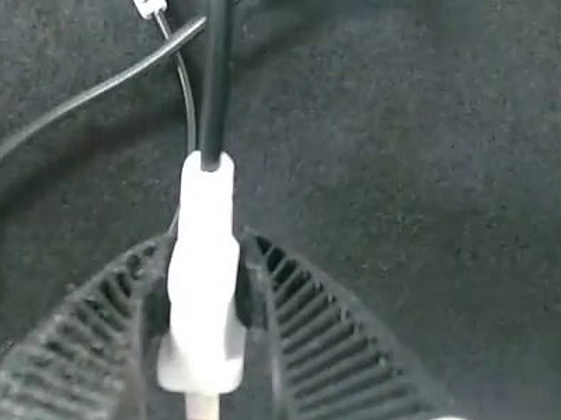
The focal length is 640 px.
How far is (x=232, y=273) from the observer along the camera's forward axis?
118mm

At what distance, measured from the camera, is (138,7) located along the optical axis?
0.543 ft

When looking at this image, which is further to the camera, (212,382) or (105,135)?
(105,135)

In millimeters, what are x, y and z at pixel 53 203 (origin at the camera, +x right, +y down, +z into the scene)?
(-62, -2, 171)

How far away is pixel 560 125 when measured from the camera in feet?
0.564

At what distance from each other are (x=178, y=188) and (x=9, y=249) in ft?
0.161

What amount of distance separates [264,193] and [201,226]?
2.17 inches

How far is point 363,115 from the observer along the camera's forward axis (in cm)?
17.2

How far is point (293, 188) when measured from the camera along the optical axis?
17.1 centimetres

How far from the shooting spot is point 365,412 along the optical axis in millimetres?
86

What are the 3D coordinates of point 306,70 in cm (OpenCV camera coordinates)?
(0.7, -3.8, 17.2)

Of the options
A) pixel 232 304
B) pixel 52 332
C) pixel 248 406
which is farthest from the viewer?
pixel 248 406

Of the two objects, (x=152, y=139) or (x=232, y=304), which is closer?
(x=232, y=304)

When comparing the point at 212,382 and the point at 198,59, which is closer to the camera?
the point at 212,382

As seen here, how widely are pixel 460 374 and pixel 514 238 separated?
38mm

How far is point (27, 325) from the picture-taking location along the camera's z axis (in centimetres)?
17.1

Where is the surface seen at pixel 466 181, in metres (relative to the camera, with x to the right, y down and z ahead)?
(0.049, -0.008, 0.172)

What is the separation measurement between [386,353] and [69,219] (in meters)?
0.107

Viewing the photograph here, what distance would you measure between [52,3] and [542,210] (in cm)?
14.4

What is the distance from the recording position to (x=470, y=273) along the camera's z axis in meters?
0.171

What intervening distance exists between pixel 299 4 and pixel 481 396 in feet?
0.374

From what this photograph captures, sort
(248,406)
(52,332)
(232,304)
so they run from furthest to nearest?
(248,406) > (232,304) > (52,332)

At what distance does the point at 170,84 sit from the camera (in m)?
0.172
